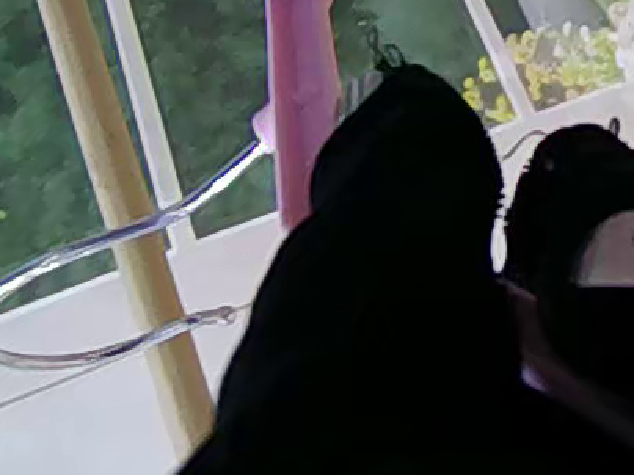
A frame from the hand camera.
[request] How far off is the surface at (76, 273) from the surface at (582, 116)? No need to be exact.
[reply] roughly 33 cm
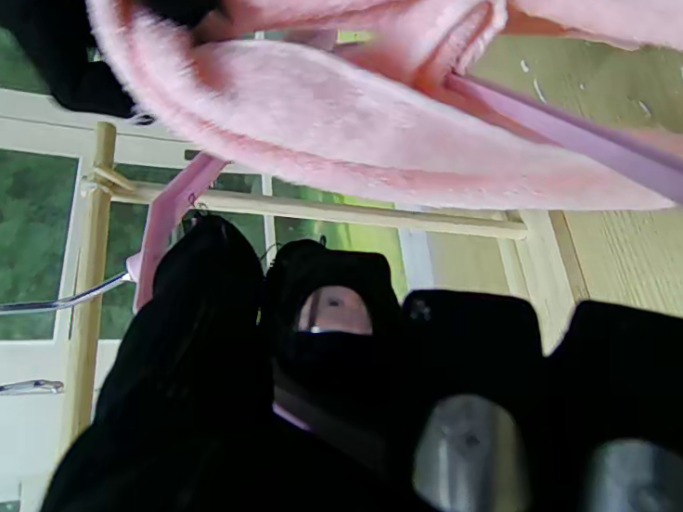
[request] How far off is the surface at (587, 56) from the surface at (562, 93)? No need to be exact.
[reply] roughly 3 cm
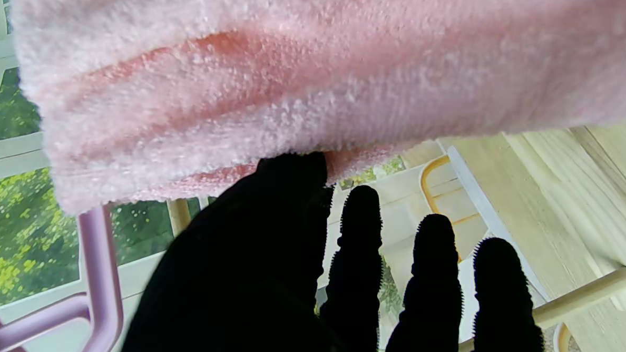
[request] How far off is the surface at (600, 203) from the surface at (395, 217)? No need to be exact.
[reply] roughly 29 cm
